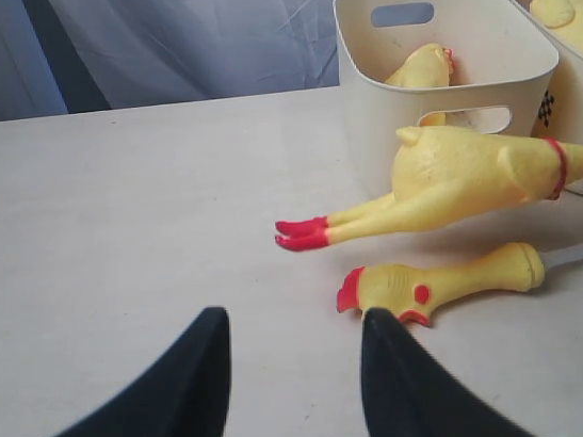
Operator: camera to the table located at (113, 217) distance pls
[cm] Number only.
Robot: 55.5
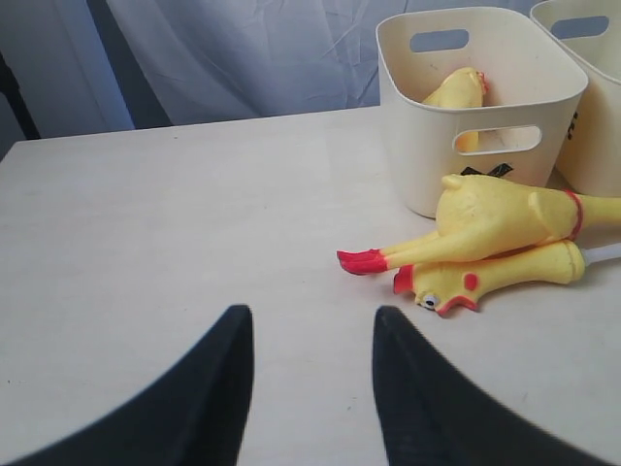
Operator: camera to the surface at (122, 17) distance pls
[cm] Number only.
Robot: 88.5
